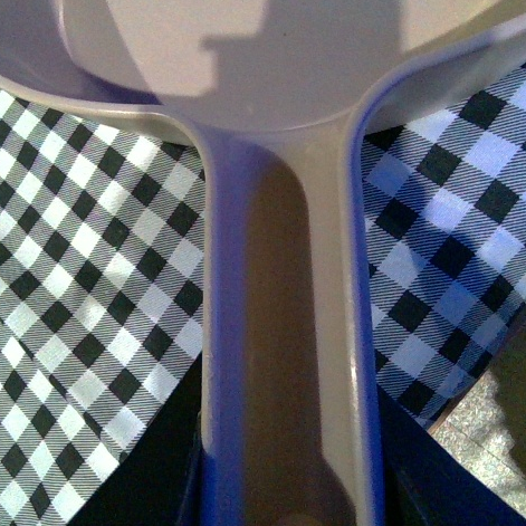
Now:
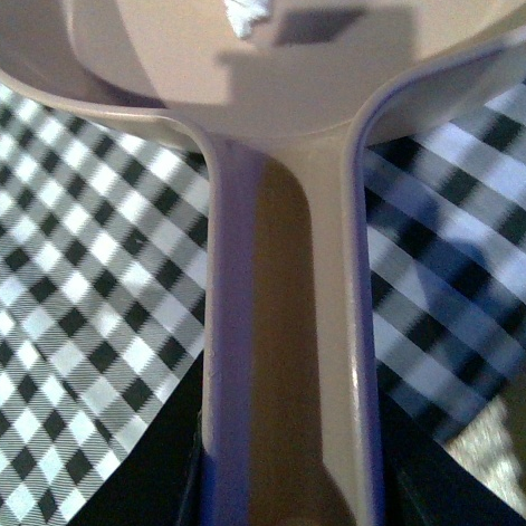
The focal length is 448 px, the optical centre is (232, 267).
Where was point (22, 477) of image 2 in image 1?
[13, 474]
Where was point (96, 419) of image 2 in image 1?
[85, 413]
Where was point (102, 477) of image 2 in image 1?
[93, 471]
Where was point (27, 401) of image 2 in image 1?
[15, 398]
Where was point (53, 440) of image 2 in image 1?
[42, 436]
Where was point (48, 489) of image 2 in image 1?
[40, 485]
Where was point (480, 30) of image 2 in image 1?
out of view
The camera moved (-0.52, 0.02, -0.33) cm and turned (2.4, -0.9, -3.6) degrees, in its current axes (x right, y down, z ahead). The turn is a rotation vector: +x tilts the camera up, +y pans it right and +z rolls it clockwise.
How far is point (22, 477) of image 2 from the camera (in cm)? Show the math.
Match in image 1: (13, 474)
Lens distortion: small
With the camera's turn undone = (13, 474) rotated by (-2.4, 0.9, 3.6) degrees = (4, 481)
Parallax in x = 4 - 22 = -18 px
Pixels from centre = 4 - 232 = -228 px
Depth = (focal length * move right - pixels from centre * move ahead) / parallax = (448 * (-0.52) - (-228) * (-0.33)) / (-18) = (-232.96 - 75.24) / (-18) = -308.2 / (-18) = 17.1 cm
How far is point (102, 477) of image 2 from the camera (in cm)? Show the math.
Match in image 1: (93, 471)
Lens distortion: small
With the camera's turn undone = (93, 471) rotated by (-2.4, 0.9, 3.6) degrees = (85, 484)
Parallax in x = 85 - 102 = -17 px
Pixels from centre = 85 - 232 = -147 px
Depth = (focal length * move right - pixels from centre * move ahead) / parallax = (448 * (-0.52) - (-147) * (-0.33)) / (-17) = (-232.96 - 48.51) / (-17) = -281.47 / (-17) = 16.6 cm
